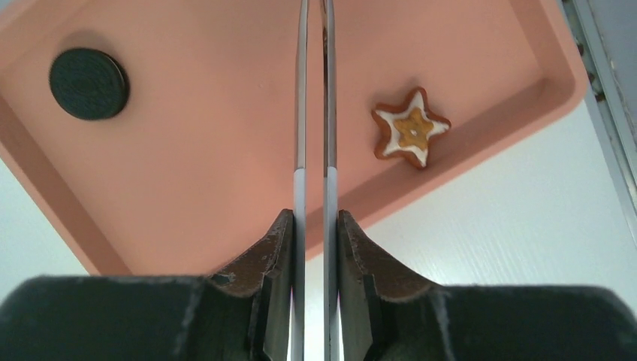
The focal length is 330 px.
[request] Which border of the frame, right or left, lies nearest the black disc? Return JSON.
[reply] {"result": "left"}
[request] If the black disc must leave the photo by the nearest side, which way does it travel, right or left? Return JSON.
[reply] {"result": "left"}
